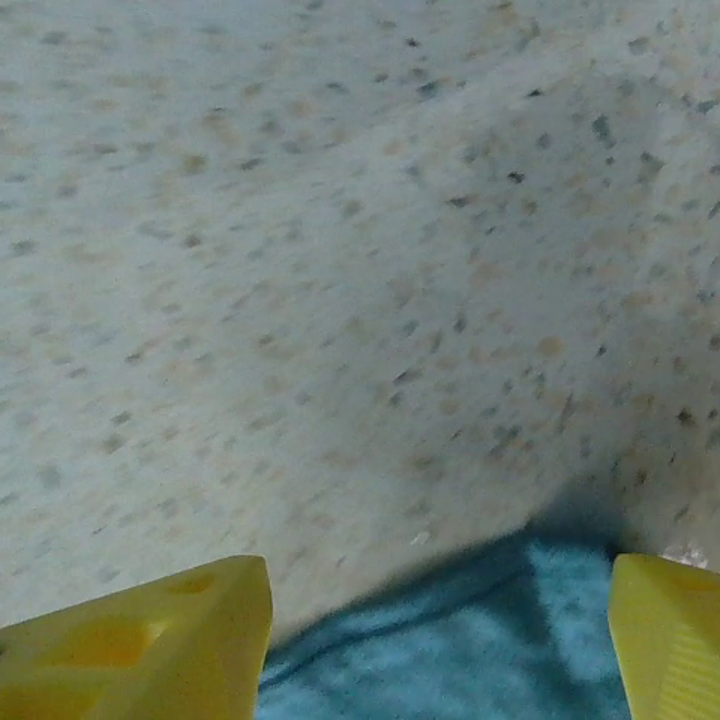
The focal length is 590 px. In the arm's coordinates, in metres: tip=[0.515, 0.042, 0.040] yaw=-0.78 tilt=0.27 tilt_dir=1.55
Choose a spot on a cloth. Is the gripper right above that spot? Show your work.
Cloth: pixel (498, 636)
Where the gripper would land: (457, 520)
Gap right in the picture ≈ 0.008 m
Gap up in the picture ≈ -0.026 m
Picture right, in the arm's axes = (cos(yaw), sin(yaw)) = (cos(-0.78), sin(-0.78)) = (0.711, -0.703)
Picture up, in the arm's axes = (-sin(yaw), cos(yaw)) = (0.703, 0.711)
Move = gap right · picture right + gap up · picture up = 0.008 · (0.711, -0.703) + (-0.026) · (0.703, 0.711) = (-0.013, -0.024) m
Goal = tip + move = (0.515, 0.042) + (-0.013, -0.024) = (0.502, 0.018) m
Length of the move = √((-0.013)² + (-0.024)²) = 0.027 m
Lined up (within 0.02 m)? 0.027 ≥ 0.02, so no
